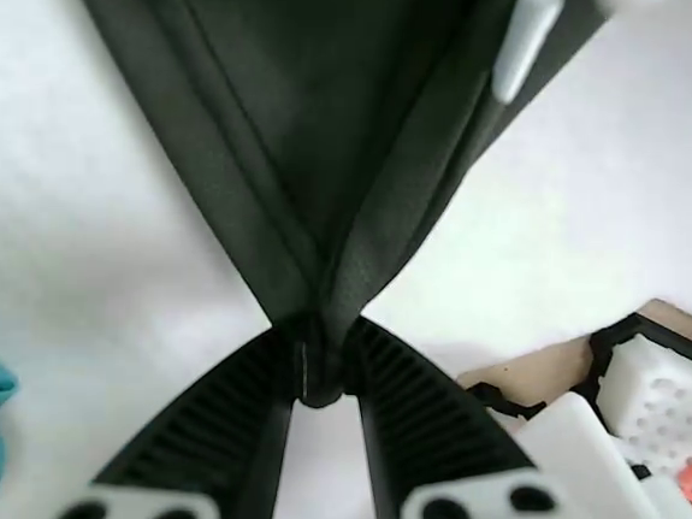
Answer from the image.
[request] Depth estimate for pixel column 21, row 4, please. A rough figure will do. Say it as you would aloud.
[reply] eleven centimetres
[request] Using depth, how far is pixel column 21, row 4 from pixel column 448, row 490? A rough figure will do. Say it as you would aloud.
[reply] twelve centimetres
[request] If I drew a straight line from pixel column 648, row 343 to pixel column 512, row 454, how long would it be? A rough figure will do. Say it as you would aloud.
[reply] twelve centimetres
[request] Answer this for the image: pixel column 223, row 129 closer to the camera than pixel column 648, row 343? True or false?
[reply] true
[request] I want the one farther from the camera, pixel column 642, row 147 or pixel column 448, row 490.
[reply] pixel column 642, row 147
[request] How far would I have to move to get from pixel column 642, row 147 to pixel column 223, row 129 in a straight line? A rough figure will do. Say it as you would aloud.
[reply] eleven centimetres
